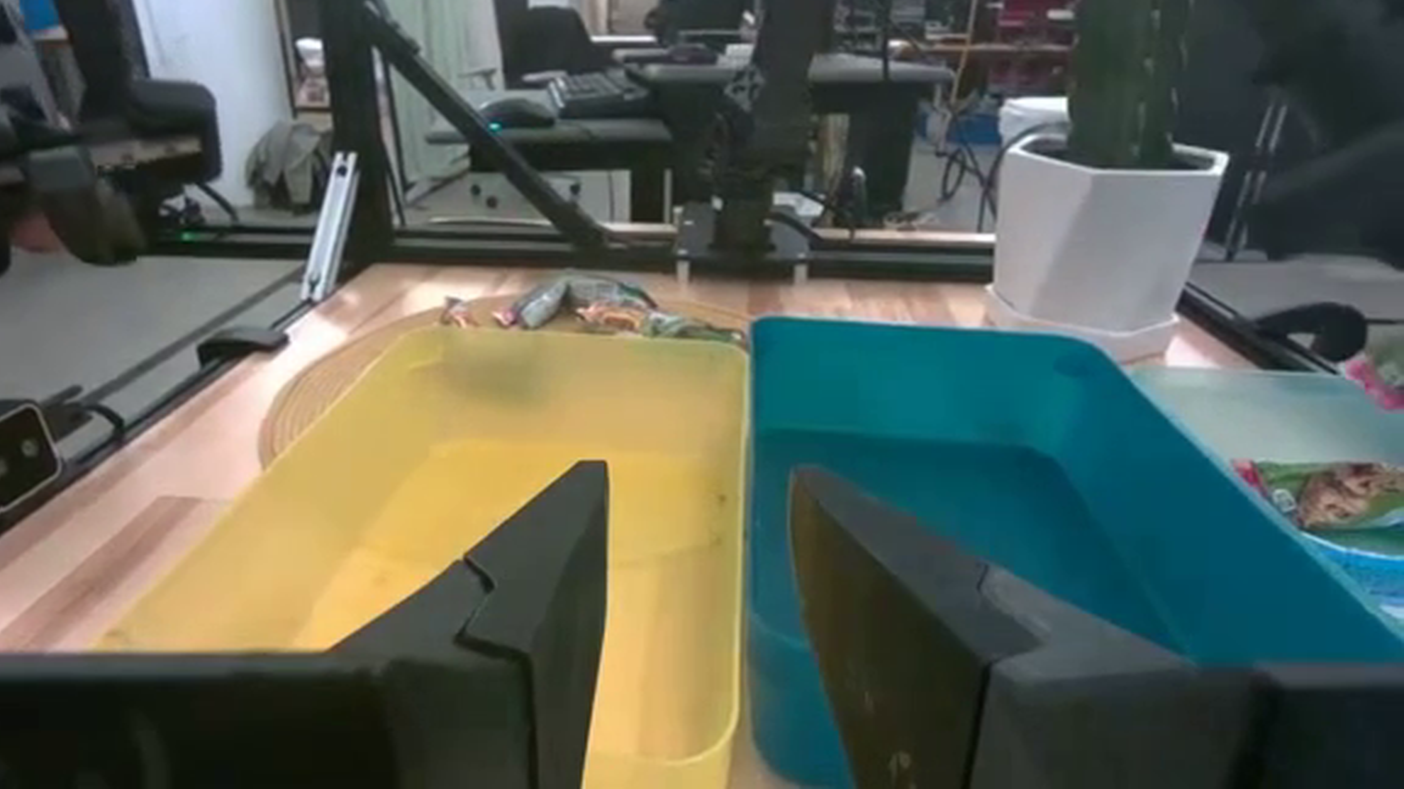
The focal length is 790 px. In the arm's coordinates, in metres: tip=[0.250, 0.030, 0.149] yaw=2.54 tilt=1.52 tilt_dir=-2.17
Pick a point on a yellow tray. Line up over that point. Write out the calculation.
Yellow tray: pixel (481, 407)
Spot straight below the gripper: below the image
Gap right in the image: about -0.085 m
Gap up in the image: about 0.287 m
Image right, in the arm's axes = (cos(yaw), sin(yaw)) = (cos(2.54), sin(2.54)) = (-0.824, 0.566)
Image up, in the arm's axes = (-sin(yaw), cos(yaw)) = (-0.566, -0.824)
Move = gap right * image right + gap up * image up = -0.085 * (-0.824, 0.566) + 0.287 * (-0.566, -0.824) = (-0.092, -0.285) m
New position = tip + move = (0.250, 0.030) + (-0.092, -0.285) = (0.158, -0.255) m
Distance to move = sqrt((-0.092)^2 + (-0.285)^2) = 0.299 m
Lined up before moving (within 0.02 m)? 0.299 >= 0.02, so no
